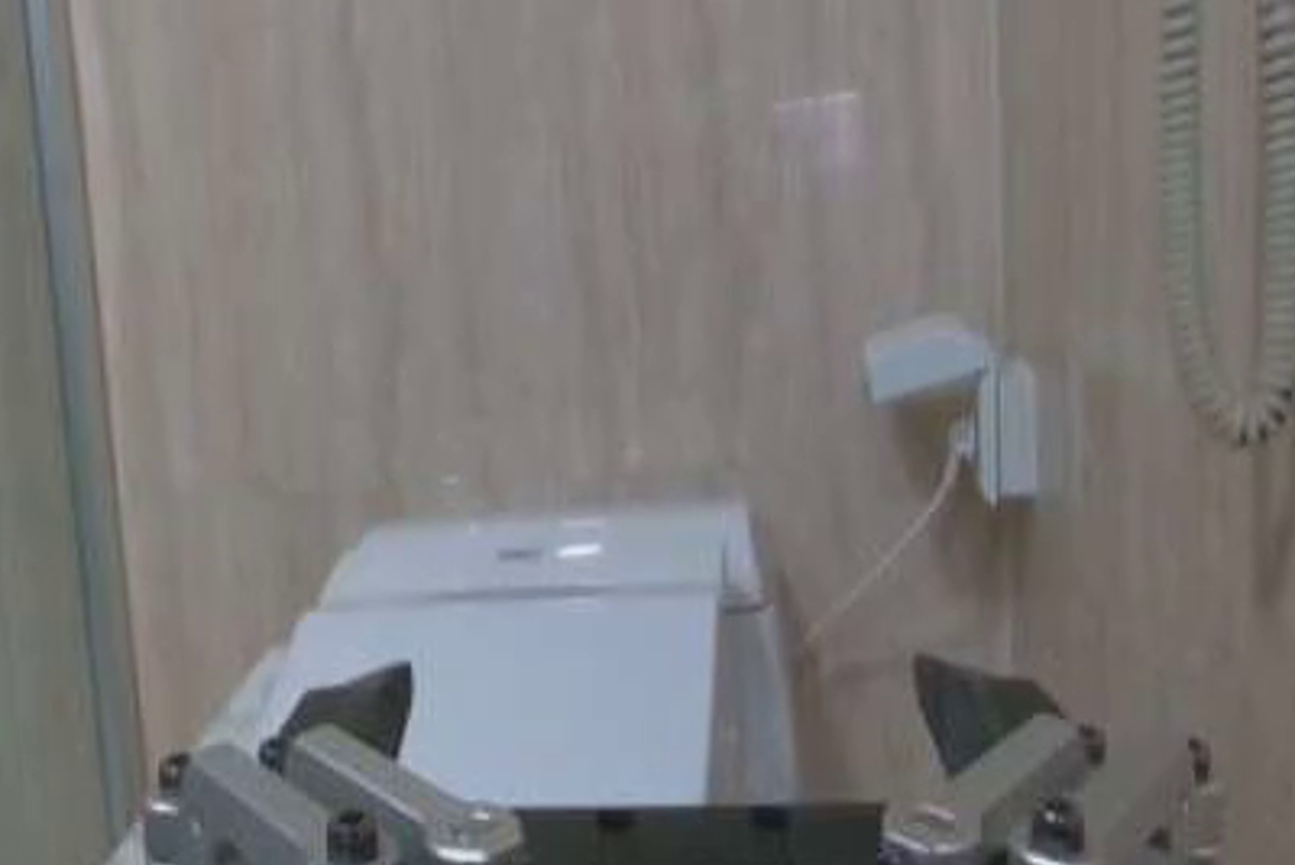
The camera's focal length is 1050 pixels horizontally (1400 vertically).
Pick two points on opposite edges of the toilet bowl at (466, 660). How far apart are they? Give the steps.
True span ~ 46.6 cm
Edge pixels: (281, 666), (786, 651)
Span in the image = sqrt((786 - 281)**2 + (666 - 651)**2) = 505 px
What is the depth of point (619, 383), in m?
1.20
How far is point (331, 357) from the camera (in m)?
1.24
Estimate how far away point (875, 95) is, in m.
1.14
